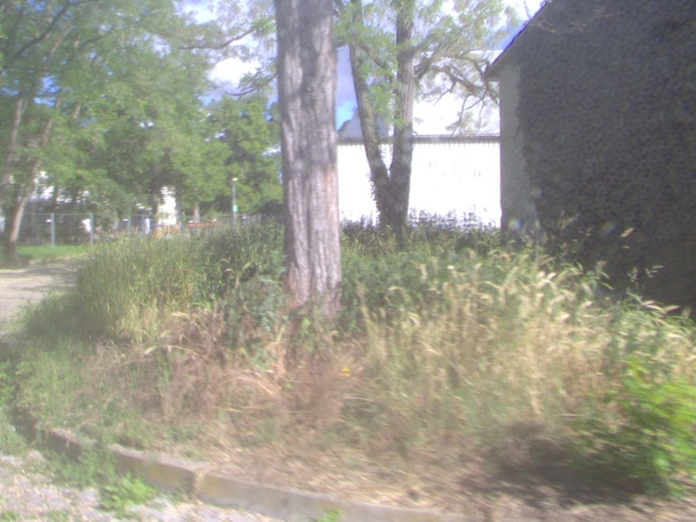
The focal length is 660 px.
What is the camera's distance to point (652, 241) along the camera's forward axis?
9.29 metres

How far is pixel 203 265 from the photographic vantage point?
26.0ft

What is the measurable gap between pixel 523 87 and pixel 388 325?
9.46m

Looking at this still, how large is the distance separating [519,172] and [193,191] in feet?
141

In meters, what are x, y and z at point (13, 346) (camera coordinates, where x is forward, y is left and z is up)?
(7.95, 4.27, -1.07)

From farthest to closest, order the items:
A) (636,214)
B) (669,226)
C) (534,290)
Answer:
1. (636,214)
2. (669,226)
3. (534,290)

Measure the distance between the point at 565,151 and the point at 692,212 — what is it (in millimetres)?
3145

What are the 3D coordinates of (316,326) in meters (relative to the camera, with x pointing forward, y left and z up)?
(5.15, 0.26, -0.49)

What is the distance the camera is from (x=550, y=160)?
1197 centimetres

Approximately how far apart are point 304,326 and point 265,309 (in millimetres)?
460

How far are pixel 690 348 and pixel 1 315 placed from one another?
1027cm

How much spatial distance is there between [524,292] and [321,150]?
1.78 metres

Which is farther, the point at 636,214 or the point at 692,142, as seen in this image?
the point at 636,214

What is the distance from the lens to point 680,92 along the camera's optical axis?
27.2 feet

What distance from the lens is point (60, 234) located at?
3450 cm

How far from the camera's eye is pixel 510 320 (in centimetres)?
447

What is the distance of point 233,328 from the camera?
482 centimetres

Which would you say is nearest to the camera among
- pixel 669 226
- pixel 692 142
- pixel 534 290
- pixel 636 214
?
pixel 534 290

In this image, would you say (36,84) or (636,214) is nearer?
(636,214)

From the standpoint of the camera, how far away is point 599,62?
1020cm

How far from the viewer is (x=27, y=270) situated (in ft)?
67.8

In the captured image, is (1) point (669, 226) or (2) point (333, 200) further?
(1) point (669, 226)

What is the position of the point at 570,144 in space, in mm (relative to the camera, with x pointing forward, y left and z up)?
(10973, -3448, 1791)
